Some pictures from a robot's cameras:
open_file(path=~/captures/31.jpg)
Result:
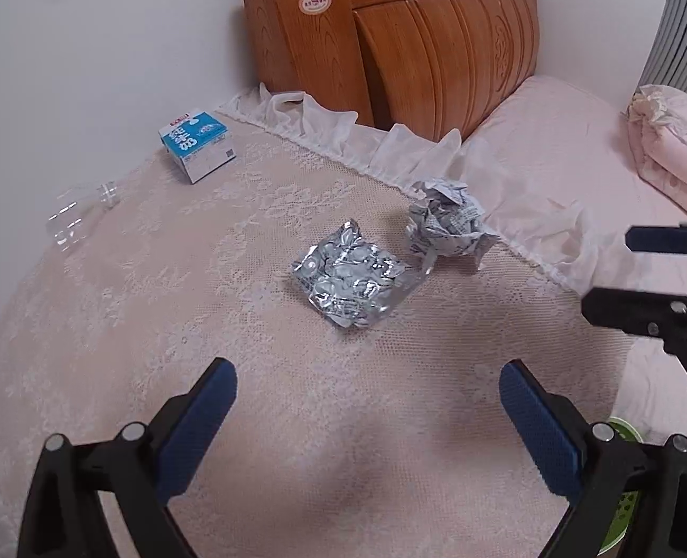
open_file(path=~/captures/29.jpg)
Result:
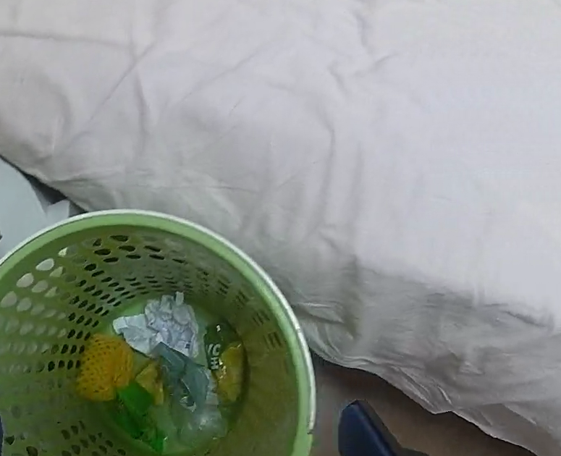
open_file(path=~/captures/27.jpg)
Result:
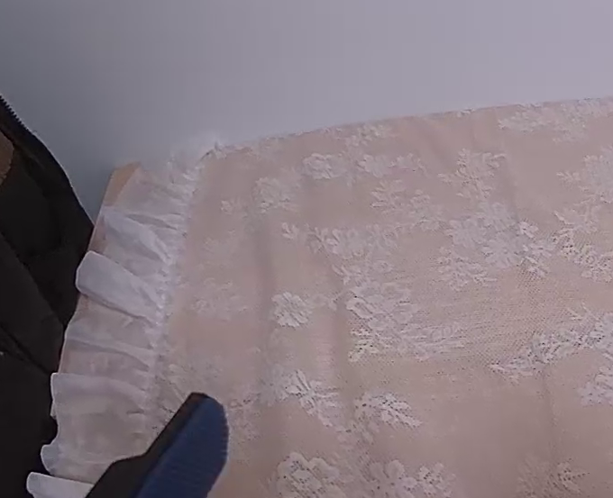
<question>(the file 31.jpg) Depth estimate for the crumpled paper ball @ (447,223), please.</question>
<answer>Roughly 20.8 cm</answer>
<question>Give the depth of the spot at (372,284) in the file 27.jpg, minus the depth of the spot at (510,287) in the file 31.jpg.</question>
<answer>19.5 cm</answer>
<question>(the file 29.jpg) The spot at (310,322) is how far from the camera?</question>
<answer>Roughly 38.2 cm</answer>
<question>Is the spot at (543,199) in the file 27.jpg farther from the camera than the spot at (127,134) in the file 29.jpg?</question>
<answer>Yes</answer>
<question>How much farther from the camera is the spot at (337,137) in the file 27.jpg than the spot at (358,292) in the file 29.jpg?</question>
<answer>21.0 cm</answer>
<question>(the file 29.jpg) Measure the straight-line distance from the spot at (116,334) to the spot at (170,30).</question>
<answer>Roughly 33.7 cm</answer>
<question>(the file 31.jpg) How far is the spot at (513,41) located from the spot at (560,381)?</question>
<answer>Roughly 109.9 cm</answer>
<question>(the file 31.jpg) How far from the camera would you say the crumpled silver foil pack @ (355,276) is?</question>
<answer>Roughly 24.0 cm</answer>
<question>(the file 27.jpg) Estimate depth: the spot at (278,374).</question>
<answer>Roughly 38.1 cm</answer>
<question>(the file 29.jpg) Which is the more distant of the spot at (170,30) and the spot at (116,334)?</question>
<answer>The spot at (116,334)</answer>
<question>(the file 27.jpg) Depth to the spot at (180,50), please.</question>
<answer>Roughly 50.7 cm</answer>
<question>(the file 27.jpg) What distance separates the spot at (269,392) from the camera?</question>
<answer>Roughly 37.4 cm</answer>
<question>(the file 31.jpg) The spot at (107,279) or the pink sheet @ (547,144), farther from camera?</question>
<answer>The pink sheet @ (547,144)</answer>
